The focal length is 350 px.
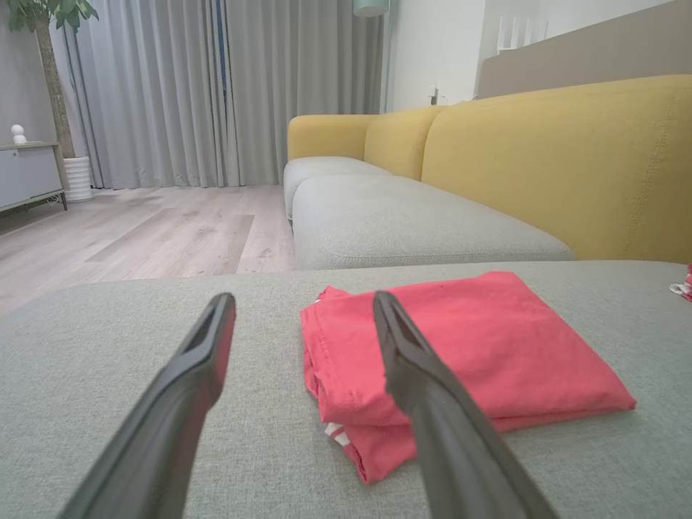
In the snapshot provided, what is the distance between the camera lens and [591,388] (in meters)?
0.241

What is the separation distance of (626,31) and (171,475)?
1.476 meters

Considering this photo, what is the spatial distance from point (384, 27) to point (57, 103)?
296.0 cm

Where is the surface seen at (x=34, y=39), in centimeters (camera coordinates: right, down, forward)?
(-248.4, -178.9, 250.4)

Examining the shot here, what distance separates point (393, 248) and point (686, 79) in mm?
613

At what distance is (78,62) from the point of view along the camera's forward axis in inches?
118.26

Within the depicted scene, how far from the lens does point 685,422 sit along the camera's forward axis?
0.250 m

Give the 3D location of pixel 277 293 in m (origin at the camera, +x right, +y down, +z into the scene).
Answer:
(-0.081, 0.039, 0.405)

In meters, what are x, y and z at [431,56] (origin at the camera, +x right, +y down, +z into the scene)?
(0.545, -1.314, 2.388)

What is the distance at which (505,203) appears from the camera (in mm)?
1089

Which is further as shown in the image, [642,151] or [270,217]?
[270,217]

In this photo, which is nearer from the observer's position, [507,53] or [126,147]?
[507,53]

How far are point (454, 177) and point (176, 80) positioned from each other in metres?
3.039

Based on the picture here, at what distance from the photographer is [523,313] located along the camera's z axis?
0.941 ft

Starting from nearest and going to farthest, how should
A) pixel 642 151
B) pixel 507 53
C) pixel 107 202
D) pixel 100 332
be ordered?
pixel 100 332
pixel 642 151
pixel 507 53
pixel 107 202

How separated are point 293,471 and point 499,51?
82.79 inches

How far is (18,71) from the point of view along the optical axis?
233.2 centimetres

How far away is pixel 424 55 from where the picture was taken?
8.140 feet

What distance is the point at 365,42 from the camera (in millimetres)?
3446

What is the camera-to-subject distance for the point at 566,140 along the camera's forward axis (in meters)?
0.869

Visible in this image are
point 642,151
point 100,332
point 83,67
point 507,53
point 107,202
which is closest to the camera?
point 100,332

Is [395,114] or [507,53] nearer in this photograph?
[507,53]

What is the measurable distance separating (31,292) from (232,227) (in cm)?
108.7
